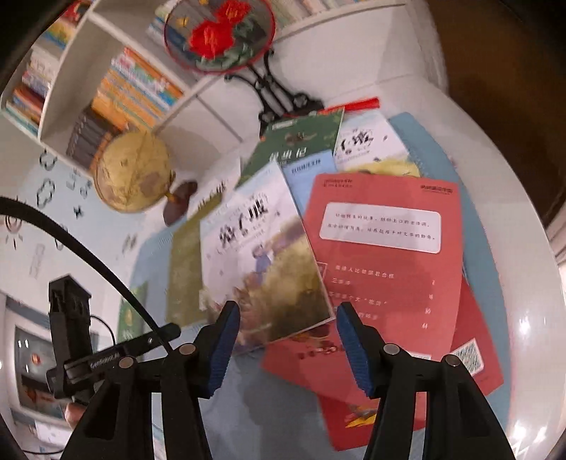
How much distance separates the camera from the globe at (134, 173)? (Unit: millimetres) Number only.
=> 341
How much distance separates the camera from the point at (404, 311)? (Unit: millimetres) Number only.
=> 153
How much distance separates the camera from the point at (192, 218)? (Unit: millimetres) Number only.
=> 402
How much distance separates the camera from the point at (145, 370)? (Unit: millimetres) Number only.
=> 62
